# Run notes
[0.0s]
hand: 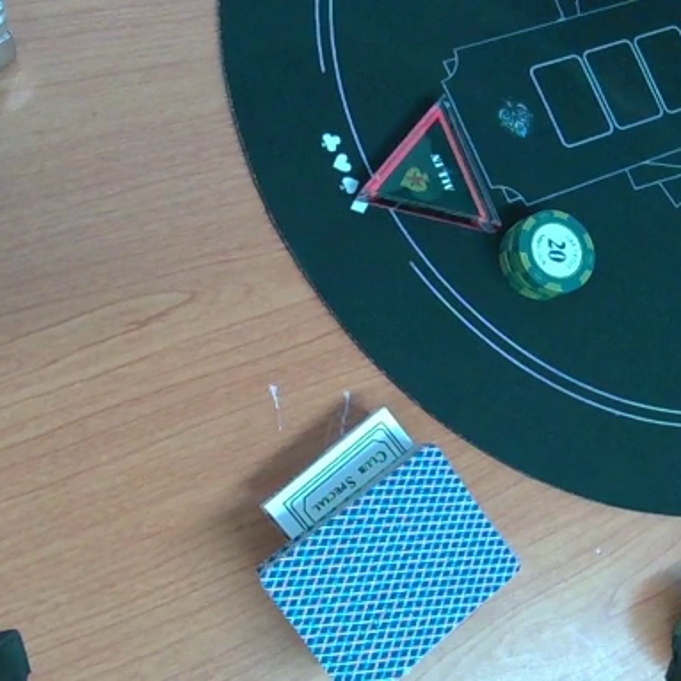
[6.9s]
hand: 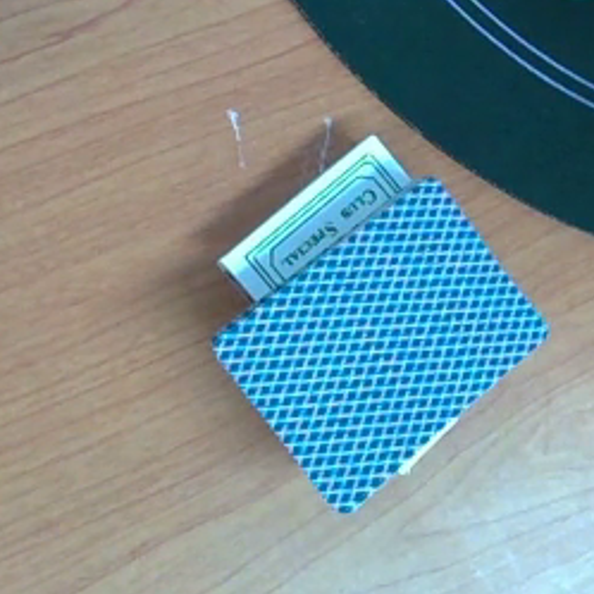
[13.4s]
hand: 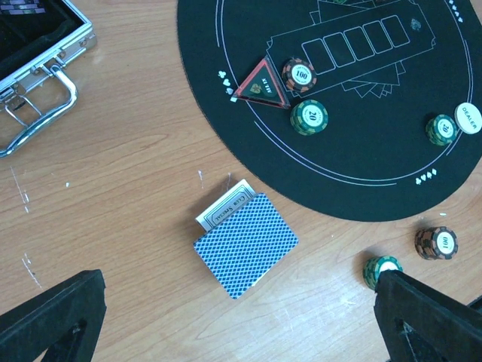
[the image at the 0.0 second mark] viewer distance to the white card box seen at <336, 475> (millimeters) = 280
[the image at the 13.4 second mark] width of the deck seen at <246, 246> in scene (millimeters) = 84
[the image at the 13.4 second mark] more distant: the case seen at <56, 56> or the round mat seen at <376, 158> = round mat
